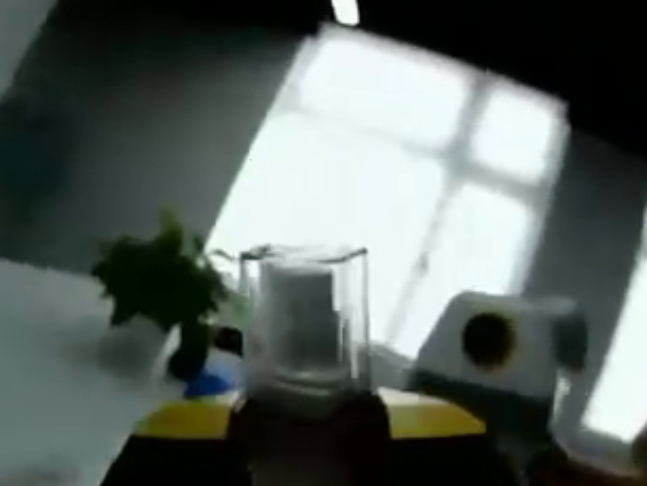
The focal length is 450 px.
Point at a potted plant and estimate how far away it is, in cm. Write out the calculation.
Pixel: (157, 277)
Edge pixels: (110, 241), (210, 327)
Size in the image = sqrt((210 - 110)^2 + (327 - 241)^2) = 132 px
Actual size ≈ 33.3 cm
Depth = focal length * actual size / size in the image = 450 * 33.3 / 132 = 113.5 cm
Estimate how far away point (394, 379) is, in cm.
221.2
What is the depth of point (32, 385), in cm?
64.3
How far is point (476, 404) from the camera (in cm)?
18.9
